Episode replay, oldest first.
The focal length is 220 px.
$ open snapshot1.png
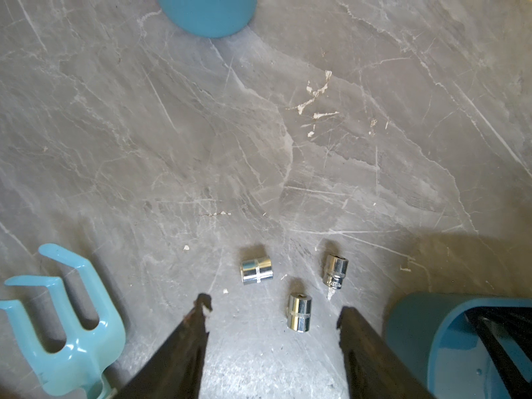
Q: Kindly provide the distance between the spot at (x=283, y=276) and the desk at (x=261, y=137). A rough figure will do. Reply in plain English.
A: They're about 0.13 metres apart.
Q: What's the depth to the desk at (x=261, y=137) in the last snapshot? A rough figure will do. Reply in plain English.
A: 0.22 metres, roughly.
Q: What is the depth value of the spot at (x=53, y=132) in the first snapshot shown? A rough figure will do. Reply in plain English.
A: The spot at (x=53, y=132) in the first snapshot shown sits about 0.19 metres away.
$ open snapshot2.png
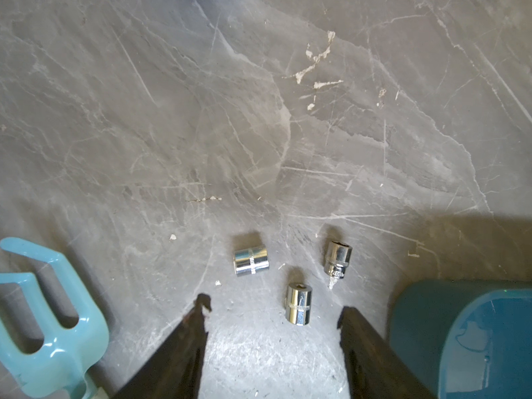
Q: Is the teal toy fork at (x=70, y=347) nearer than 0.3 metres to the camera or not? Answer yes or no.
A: yes
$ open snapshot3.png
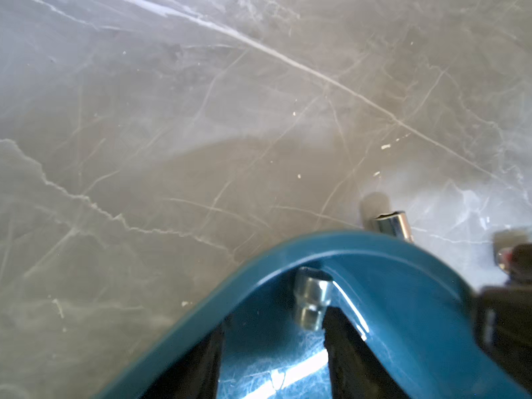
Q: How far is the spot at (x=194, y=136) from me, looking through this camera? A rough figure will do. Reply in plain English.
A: 0.12 metres, roughly.
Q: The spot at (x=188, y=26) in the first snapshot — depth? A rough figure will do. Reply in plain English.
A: Roughly 0.20 metres.
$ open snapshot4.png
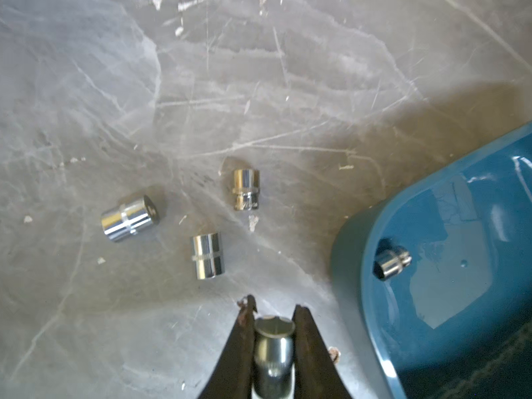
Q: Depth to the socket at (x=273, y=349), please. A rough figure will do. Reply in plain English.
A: 0.07 metres, roughly.
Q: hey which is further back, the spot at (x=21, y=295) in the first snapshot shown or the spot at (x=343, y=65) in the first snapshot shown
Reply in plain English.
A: The spot at (x=343, y=65) in the first snapshot shown, I'd say.
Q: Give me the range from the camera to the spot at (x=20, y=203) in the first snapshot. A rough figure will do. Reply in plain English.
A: Looks like 0.18 metres.
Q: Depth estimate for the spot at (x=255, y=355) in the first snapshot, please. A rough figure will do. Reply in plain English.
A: The camera is 0.20 metres from the spot at (x=255, y=355) in the first snapshot.
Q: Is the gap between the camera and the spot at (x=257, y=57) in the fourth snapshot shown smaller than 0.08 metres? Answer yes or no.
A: no
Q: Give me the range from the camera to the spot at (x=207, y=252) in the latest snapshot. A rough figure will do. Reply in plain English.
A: Around 0.14 metres.
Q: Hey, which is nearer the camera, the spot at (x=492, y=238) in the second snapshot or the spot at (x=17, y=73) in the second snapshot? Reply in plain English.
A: The nearer one is the spot at (x=17, y=73) in the second snapshot.
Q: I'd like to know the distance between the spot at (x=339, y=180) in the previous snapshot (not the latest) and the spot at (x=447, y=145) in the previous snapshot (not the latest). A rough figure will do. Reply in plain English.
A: Close to 0.07 metres.
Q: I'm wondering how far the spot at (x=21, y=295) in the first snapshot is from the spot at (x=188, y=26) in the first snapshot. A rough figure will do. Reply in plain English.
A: Close to 0.25 metres.
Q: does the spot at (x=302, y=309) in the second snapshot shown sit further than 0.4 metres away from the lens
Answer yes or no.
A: no
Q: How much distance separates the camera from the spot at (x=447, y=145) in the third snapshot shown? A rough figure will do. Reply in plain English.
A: It's about 0.13 metres away.
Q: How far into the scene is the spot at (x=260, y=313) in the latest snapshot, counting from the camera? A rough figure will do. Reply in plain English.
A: Its depth is about 0.15 metres.
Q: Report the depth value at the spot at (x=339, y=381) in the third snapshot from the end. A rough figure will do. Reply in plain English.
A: Maybe 0.20 metres.
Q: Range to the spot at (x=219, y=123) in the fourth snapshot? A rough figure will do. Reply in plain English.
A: Around 0.16 metres.
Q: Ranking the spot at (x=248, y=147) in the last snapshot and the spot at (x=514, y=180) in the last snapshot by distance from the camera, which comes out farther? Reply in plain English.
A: Looks like the spot at (x=514, y=180) in the last snapshot.
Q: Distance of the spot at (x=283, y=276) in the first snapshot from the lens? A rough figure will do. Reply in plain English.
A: It's about 0.21 metres away.
